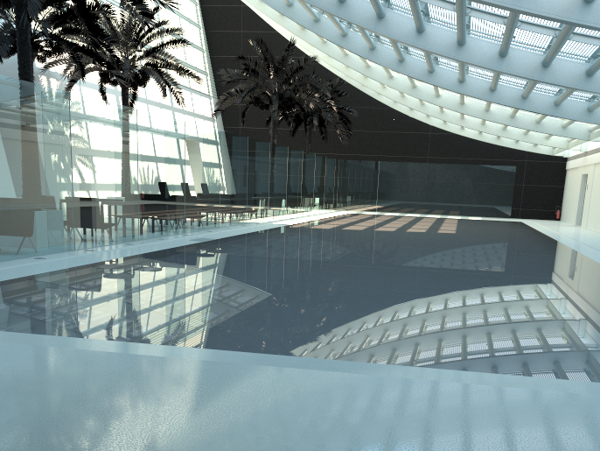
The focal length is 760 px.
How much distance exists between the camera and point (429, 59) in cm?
2219

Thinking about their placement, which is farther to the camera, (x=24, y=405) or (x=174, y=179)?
(x=174, y=179)

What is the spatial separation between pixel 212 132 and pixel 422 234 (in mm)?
7398

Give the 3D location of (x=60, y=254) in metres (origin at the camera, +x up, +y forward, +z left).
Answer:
(-0.49, 13.09, 4.04)

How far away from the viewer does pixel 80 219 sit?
46.2 feet

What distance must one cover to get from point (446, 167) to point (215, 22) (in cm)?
1500

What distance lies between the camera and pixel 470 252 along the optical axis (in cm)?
1783

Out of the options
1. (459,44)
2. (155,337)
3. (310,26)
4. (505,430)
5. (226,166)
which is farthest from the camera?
(310,26)

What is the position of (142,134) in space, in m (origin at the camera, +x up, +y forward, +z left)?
(1.84, 16.75, 3.30)

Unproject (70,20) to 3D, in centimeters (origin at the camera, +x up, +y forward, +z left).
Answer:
(481, 1997, 555)

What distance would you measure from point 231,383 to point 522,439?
1.96 metres

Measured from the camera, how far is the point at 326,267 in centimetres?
1321

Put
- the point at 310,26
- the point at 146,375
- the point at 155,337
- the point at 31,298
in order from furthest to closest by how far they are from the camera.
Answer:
the point at 310,26 → the point at 31,298 → the point at 155,337 → the point at 146,375

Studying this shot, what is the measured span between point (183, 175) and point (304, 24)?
8.18 metres

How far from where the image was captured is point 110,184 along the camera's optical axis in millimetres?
15276

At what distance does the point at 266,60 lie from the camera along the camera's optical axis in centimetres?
3193

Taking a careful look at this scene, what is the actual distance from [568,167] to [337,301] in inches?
1339

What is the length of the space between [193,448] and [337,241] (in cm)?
1608

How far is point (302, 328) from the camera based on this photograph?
7395mm

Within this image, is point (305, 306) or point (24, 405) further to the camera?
point (305, 306)

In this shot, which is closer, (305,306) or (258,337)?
(258,337)

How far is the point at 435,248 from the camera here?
18726mm

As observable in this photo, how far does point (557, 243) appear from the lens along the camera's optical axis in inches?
901
